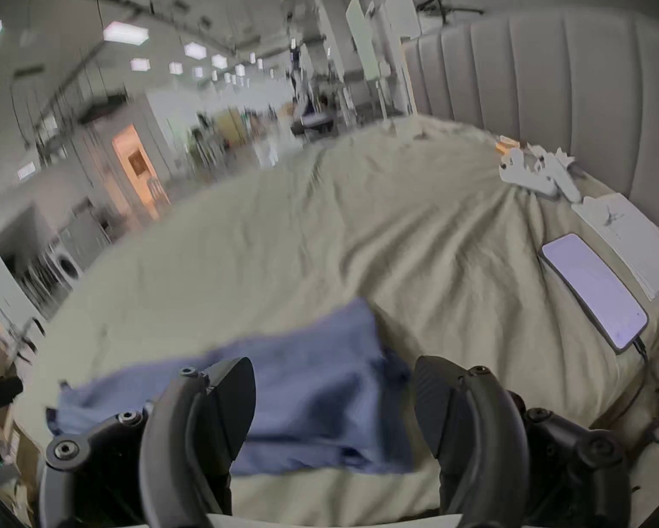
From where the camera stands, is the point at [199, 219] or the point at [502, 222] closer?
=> point at [502, 222]
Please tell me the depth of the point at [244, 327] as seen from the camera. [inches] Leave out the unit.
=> 12.4
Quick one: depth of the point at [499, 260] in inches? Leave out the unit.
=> 9.9
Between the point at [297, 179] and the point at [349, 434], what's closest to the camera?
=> point at [349, 434]
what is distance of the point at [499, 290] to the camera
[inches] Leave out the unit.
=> 8.8
